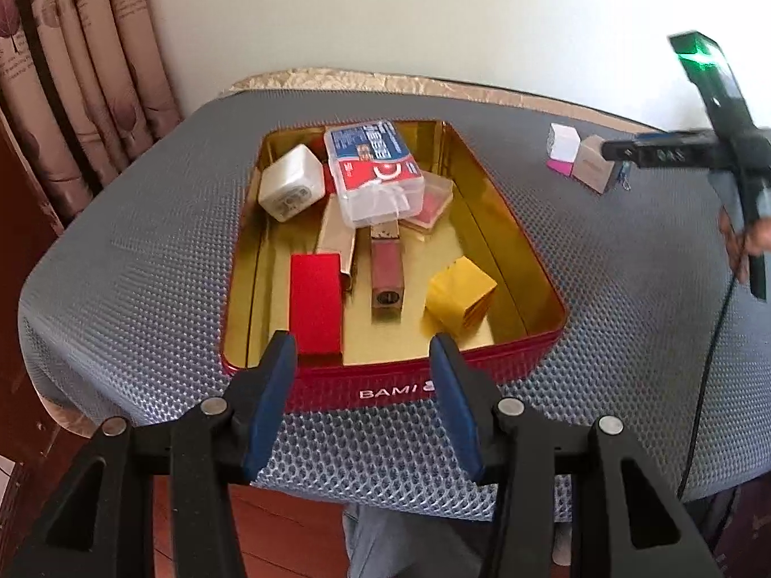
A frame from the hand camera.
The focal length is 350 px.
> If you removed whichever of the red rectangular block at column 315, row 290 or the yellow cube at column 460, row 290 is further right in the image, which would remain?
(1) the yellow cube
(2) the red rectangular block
2
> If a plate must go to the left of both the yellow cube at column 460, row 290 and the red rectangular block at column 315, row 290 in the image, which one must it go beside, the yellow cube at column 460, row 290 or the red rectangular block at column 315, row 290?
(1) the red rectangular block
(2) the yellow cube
1
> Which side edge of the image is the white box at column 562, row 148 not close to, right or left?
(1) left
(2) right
1
